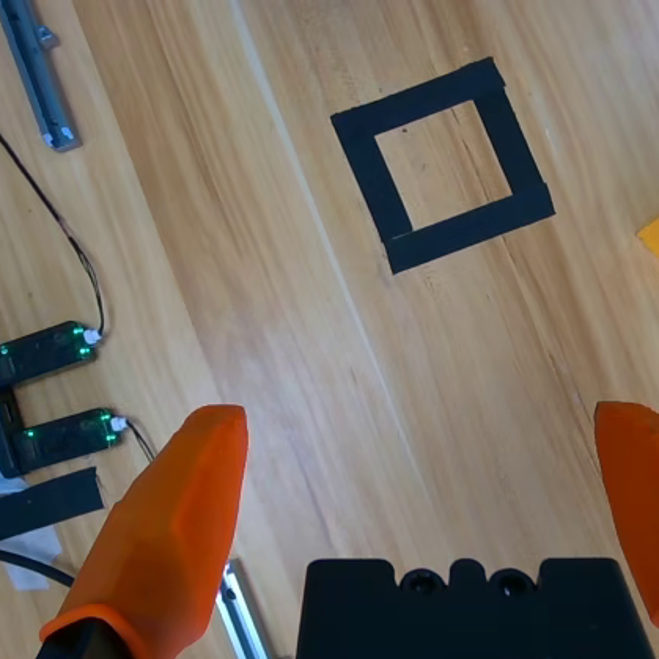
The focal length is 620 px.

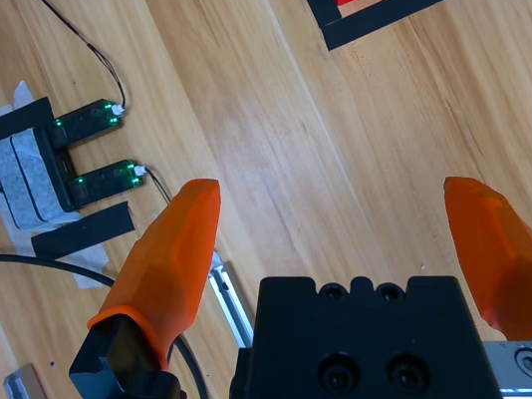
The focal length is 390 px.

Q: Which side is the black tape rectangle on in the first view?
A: right
